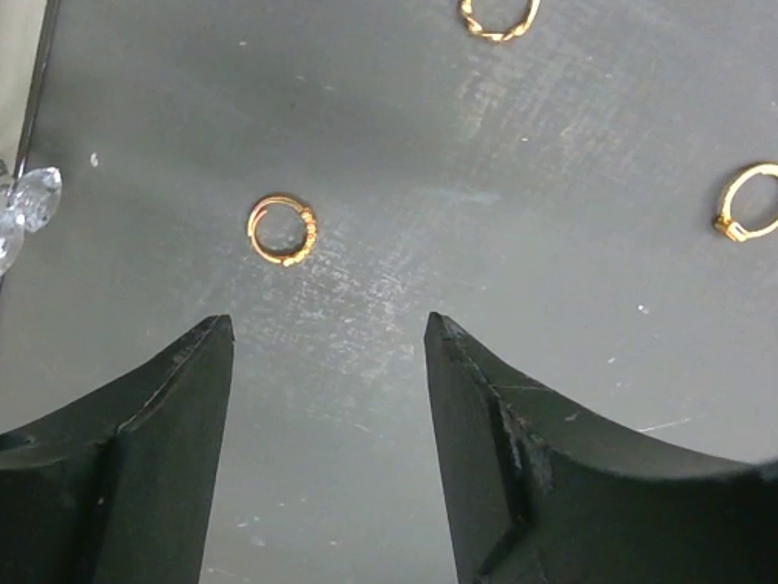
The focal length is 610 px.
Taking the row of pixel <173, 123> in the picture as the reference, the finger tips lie below it.
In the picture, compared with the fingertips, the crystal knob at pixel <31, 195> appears higher.
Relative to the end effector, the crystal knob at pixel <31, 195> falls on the left.
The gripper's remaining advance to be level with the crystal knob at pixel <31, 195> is 4.0 centimeters.
